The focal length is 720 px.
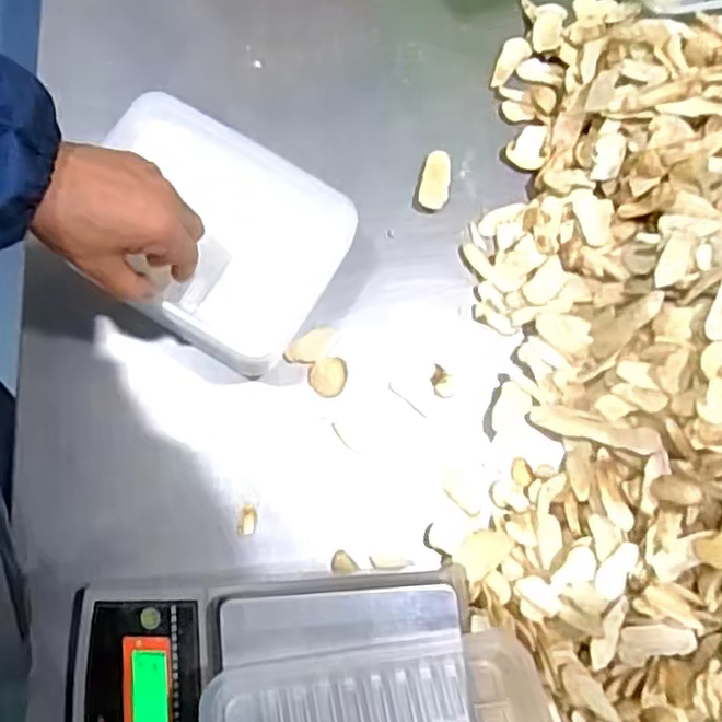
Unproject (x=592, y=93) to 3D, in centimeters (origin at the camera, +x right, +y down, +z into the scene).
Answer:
(17.3, -20.8, 58.7)

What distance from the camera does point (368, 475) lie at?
53.1cm

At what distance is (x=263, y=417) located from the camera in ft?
1.73

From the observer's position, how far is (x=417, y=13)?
61.6 centimetres

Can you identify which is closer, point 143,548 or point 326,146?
point 143,548

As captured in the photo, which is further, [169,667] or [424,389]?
[424,389]

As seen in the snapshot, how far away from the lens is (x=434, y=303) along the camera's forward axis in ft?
1.86

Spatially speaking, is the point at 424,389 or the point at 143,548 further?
the point at 424,389

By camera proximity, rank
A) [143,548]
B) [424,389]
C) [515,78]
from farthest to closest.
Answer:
1. [515,78]
2. [424,389]
3. [143,548]

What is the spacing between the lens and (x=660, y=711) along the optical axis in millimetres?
497

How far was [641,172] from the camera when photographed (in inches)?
21.71

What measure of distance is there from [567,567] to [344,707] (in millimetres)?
190

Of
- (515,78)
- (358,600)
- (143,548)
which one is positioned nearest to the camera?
(358,600)

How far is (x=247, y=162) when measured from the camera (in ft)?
1.65

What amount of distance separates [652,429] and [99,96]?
0.48 metres

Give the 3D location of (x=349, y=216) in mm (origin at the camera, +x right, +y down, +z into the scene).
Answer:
(-11, -103, 509)

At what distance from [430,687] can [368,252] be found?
0.31 metres

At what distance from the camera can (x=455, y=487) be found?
21.10 inches

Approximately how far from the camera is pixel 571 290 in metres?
0.56

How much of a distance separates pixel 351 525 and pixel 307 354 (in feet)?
0.42

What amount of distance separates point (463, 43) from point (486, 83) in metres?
0.04

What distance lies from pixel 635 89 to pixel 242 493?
417 mm

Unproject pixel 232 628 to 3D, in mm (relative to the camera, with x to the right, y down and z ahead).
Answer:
(-75, 151, 401)
